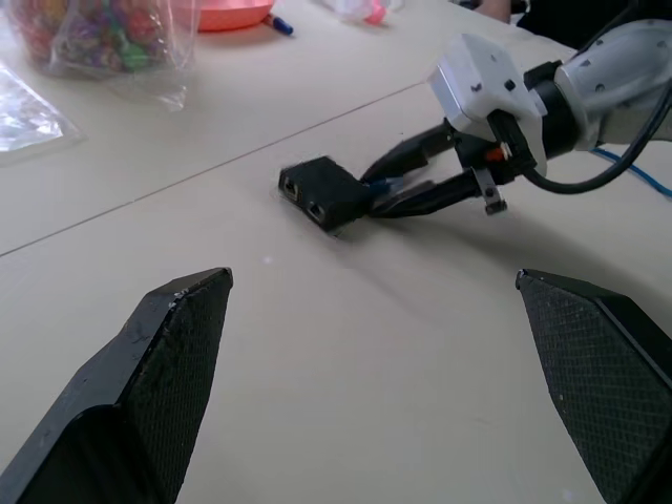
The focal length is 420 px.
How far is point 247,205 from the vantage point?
28.5cm

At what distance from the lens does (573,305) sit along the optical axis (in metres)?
0.077

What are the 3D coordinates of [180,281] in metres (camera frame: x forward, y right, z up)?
(0.086, -0.032, -0.006)

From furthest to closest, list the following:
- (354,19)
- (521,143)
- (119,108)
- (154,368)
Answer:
1. (354,19)
2. (119,108)
3. (521,143)
4. (154,368)

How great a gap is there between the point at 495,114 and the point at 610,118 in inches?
3.27

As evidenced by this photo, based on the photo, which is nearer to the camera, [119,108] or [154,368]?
[154,368]

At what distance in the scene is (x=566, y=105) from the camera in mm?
245

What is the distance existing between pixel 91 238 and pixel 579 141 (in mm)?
298

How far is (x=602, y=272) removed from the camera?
290mm

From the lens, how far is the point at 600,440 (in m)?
0.069

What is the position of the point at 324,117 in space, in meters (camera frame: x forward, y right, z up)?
(0.393, -0.010, 0.129)

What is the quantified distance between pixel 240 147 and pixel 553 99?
0.737 ft

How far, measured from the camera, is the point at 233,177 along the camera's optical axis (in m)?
0.305

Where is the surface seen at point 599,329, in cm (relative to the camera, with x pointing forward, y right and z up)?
(7.0, 4.5, -1.3)

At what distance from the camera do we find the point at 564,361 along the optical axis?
8.1 centimetres

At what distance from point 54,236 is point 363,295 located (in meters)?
0.181

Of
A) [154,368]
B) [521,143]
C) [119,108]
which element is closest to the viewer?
[154,368]

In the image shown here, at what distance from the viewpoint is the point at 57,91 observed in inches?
13.37

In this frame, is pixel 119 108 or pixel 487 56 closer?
pixel 487 56

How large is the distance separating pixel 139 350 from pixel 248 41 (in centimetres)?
52.1

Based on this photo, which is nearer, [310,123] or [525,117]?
[525,117]

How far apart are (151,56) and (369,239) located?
29.0 centimetres

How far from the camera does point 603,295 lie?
74 millimetres
